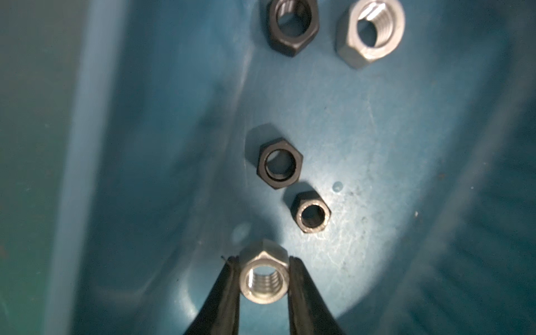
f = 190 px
what depth is the silver nut at (382, 12) at
A) 3.1 in
B) 6.3 in
C) 4.5 in
Answer: A
Any idea how wide the black nut at (278, 179) is?
A) 0.9 in
B) 1.3 in
Answer: A
Distance of the silver nut at (382, 12) relative to the black nut at (278, 179)?
A) 13.7 in
B) 1.5 in
C) 6.6 in
D) 3.2 in
Answer: D
